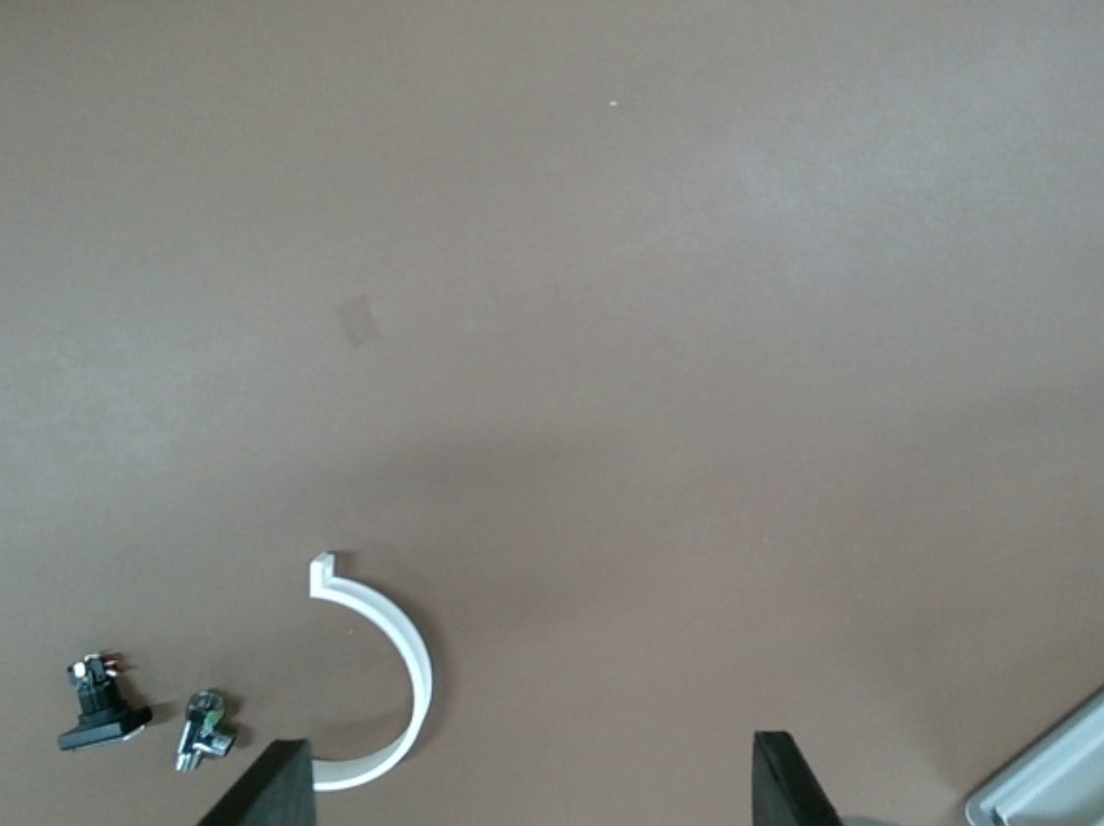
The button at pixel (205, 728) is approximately 3.7 centimeters in width.
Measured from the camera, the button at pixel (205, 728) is 54.7 centimeters away.
